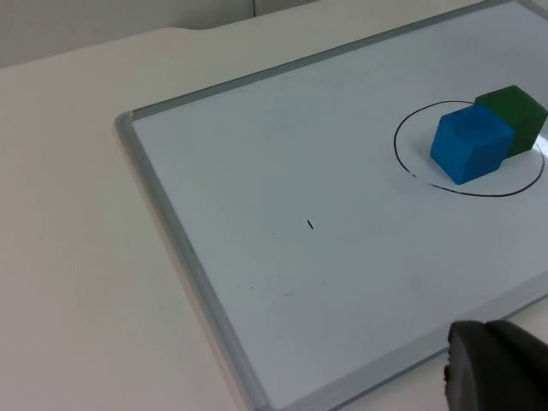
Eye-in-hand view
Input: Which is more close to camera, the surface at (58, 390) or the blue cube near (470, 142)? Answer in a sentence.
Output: Of the surface at (58, 390) and the blue cube near (470, 142), the camera is closer to the surface at (58, 390).
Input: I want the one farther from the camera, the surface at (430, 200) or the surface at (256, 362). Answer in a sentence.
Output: Depth comparison of the surface at (430, 200) and the surface at (256, 362): the farther is the surface at (430, 200).
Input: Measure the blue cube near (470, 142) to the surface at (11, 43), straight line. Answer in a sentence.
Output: In the real scene, the blue cube near (470, 142) and the surface at (11, 43) are separated by 561 mm, point to point.
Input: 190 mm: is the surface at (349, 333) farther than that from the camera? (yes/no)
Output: Yes.
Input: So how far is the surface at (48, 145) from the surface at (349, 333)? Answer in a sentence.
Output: The surface at (349, 333) lies at a distance from the surface at (48, 145) of about 380 mm.
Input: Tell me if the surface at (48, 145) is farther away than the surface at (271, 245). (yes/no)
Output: Yes.
